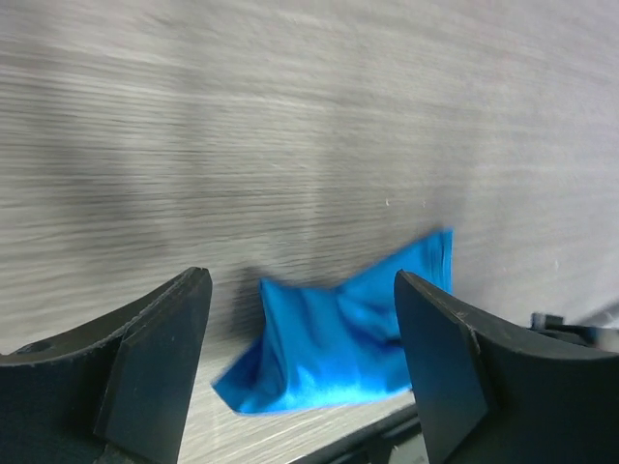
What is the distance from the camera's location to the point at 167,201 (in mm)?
158

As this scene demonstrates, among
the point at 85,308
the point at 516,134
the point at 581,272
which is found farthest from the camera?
the point at 581,272

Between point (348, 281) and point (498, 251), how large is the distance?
0.554 feet

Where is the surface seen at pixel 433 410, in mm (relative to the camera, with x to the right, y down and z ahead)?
(35, 49, 106)

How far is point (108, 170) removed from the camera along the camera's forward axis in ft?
0.466

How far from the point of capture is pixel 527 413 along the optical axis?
0.062 metres

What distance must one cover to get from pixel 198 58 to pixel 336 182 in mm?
90

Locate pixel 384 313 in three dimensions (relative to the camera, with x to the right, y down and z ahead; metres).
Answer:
(0.045, 0.048, 0.231)

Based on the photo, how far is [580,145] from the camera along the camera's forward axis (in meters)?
0.360

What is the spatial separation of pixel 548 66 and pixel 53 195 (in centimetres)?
33.9

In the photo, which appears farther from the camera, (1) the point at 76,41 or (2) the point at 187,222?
(2) the point at 187,222

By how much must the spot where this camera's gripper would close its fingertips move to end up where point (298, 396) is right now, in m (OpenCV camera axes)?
(-0.002, 0.053, 0.017)

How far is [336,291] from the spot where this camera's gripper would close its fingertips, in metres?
0.077

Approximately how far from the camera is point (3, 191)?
0.126m

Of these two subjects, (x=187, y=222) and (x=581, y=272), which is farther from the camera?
(x=581, y=272)

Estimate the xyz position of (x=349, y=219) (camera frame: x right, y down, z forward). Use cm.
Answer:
(2.2, -0.8, 21.8)

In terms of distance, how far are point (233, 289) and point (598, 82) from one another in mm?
379

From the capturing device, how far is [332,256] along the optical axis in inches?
8.60

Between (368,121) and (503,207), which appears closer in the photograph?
(368,121)

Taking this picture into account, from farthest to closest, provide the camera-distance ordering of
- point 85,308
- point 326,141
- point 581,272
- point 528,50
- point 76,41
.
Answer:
point 581,272, point 528,50, point 326,141, point 85,308, point 76,41

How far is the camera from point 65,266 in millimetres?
143

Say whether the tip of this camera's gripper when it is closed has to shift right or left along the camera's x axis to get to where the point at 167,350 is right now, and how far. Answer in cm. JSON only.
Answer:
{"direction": "left", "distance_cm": 3.6}

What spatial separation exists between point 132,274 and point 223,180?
0.055 metres

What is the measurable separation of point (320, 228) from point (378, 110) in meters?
0.072

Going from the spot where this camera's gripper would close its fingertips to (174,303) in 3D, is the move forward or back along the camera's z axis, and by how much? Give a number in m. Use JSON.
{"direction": "back", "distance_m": 0.041}

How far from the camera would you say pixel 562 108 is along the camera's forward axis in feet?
1.052

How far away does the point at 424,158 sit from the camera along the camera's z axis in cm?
23.9
